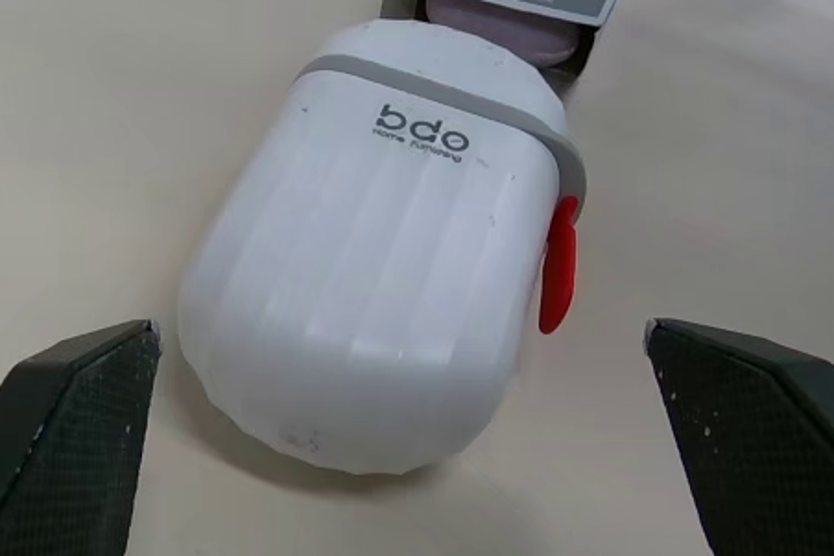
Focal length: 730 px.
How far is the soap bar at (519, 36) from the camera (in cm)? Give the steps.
True size ≈ 4.7 cm
Endpoints: (426, 15), (574, 49)
Size in the image = √((574 − 426)² + (49 − 15)²) = 152 px
Depth = focal length × true size ÷ size in the image = 730 × 4.7 ÷ 152 = 22.6 cm
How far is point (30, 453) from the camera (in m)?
0.06
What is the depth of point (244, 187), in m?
0.15
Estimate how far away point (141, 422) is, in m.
0.10
